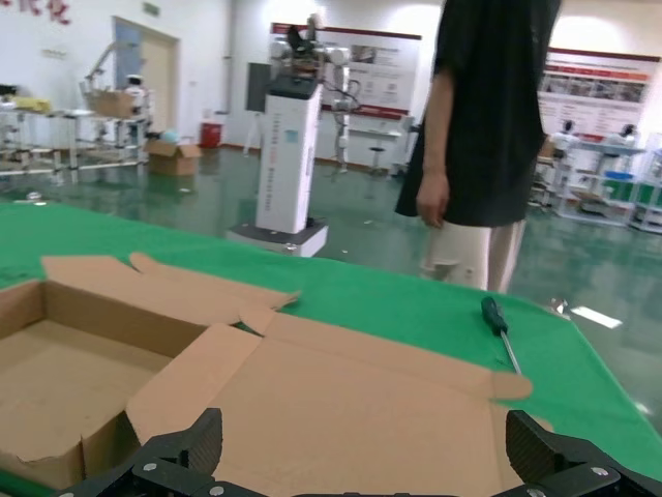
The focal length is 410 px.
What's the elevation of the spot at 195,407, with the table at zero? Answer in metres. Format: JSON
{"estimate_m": 0.053}
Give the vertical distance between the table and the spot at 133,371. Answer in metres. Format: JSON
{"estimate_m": 0.000}
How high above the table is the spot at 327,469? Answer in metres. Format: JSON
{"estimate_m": 0.048}
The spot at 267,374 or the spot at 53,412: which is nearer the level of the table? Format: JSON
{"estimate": "spot at 53,412"}
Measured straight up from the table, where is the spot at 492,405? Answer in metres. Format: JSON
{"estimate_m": 0.048}
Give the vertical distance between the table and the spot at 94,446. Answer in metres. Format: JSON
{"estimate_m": 0.046}
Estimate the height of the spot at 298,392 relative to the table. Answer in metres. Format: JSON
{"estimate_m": 0.051}
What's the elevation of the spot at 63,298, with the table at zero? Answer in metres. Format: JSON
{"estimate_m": 0.035}
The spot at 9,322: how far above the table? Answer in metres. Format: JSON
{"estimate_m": 0.018}
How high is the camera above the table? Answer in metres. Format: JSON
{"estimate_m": 0.281}
